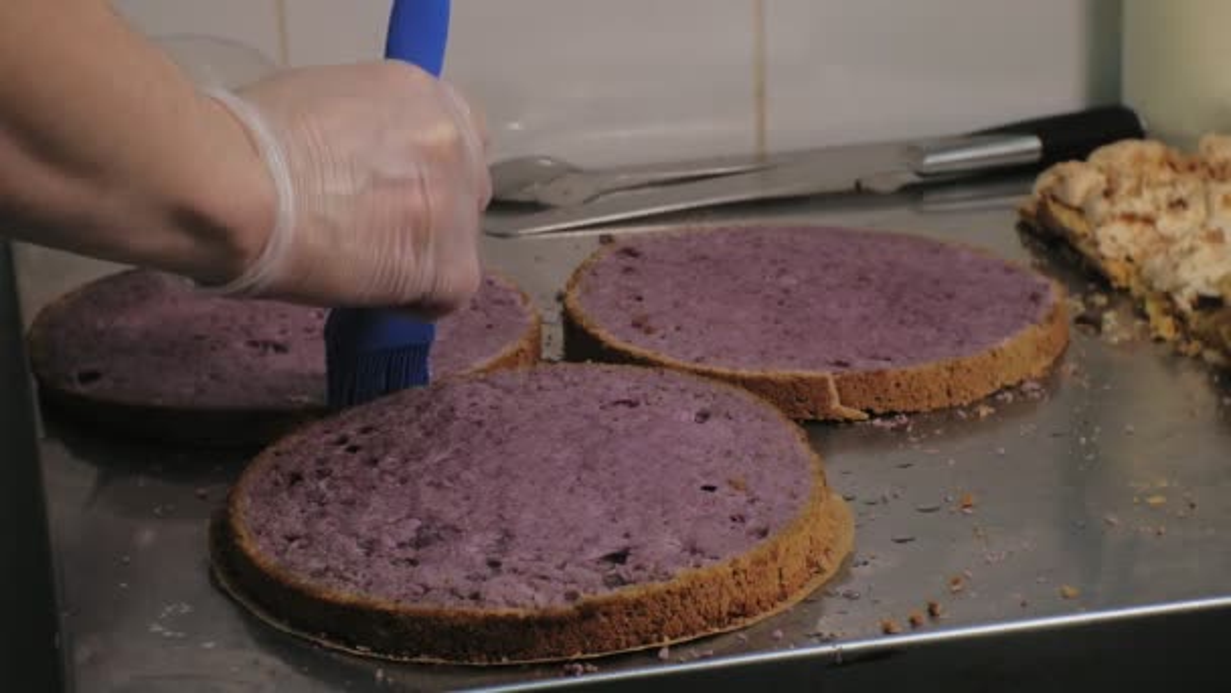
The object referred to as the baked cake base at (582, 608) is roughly 23.7 cm long.
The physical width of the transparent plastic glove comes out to 10.6 cm.
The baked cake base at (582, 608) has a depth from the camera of 101.0 cm.
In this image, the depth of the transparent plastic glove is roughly 106.1 cm.
